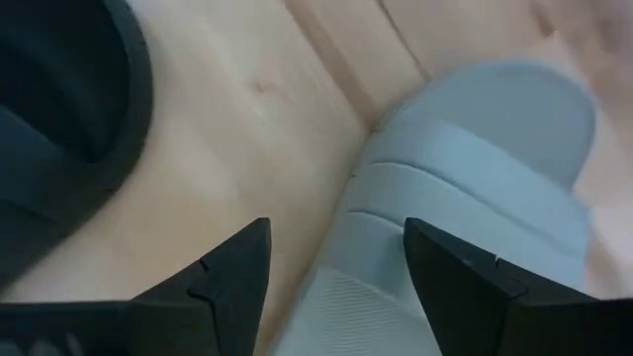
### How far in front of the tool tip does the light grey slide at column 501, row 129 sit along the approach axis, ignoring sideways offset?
2.7 in

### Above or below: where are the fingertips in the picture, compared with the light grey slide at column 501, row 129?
below

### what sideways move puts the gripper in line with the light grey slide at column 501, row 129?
right: 3.4 in

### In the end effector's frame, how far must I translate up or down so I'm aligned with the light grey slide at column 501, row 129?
up: 0.8 in

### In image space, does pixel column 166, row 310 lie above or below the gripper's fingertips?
below

